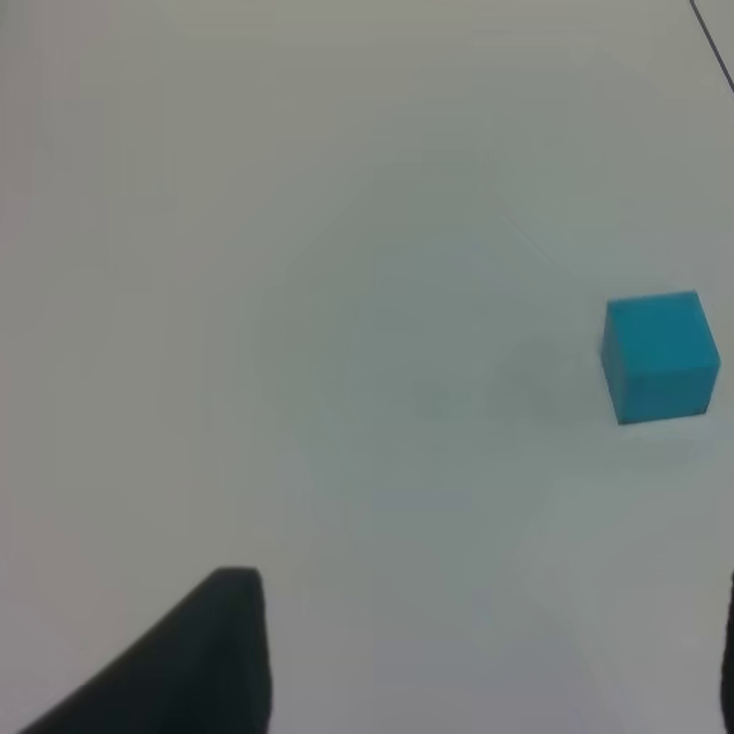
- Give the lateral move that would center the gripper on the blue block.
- Right 7.4 centimeters.
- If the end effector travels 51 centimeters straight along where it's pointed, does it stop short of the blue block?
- No.
